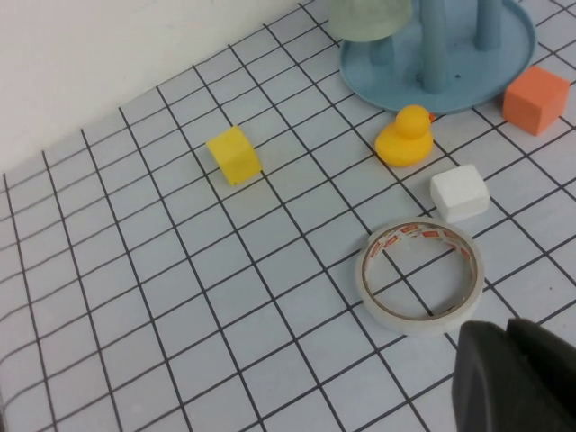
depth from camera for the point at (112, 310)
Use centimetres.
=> ~47.4 centimetres
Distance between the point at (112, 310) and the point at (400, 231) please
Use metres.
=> ~0.254 metres
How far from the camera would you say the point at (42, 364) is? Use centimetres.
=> ~45.8 centimetres
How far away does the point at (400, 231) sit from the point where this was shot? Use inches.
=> ~17.3 inches
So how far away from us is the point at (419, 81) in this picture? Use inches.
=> ~21.4 inches
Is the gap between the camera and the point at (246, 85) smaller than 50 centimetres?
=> no
